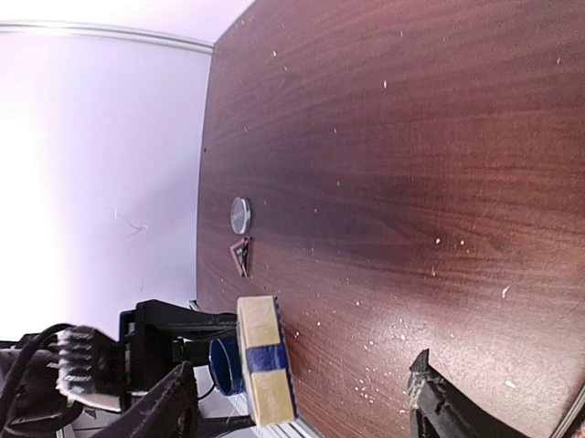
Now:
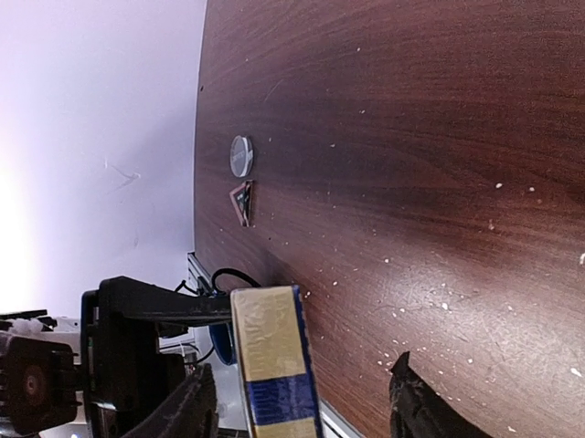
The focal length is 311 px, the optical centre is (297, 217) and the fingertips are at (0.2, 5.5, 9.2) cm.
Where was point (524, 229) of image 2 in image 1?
[457, 273]
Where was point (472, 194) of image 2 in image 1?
[418, 249]
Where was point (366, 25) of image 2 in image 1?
[341, 110]
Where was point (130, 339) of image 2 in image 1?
[156, 347]
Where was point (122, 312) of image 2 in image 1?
[155, 324]
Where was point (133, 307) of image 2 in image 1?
[163, 320]
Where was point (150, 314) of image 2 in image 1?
[175, 325]
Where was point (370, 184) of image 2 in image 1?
[344, 242]
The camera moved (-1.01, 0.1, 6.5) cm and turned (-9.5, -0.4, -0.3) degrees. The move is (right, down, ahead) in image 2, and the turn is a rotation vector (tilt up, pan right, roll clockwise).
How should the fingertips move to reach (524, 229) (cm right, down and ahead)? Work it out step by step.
Match in image 1: (457, 273)
Lens distortion: too large to triangulate
Estimated depth ≈ 14.5 cm
Right of the camera ≈ 13.0 cm
Down from the camera ≈ 0.7 cm
From the fingertips = (right, down, depth) - fingertips = (13.0, 0.7, 14.5) - (0.2, 5.5, 9.2) = (12.8, -4.8, 5.3) cm
Between the fingers? no
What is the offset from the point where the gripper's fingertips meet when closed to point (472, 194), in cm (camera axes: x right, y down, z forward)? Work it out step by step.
Match in image 1: (418, 249)
Lens distortion: too large to triangulate
Estimated depth ≈ 17.4 cm
Right of the camera ≈ 11.0 cm
Down from the camera ≈ -1.4 cm
From the fingertips = (right, down, depth) - fingertips = (11.0, -1.4, 17.4) - (0.2, 5.5, 9.2) = (10.8, -6.9, 8.2) cm
Between the fingers? no
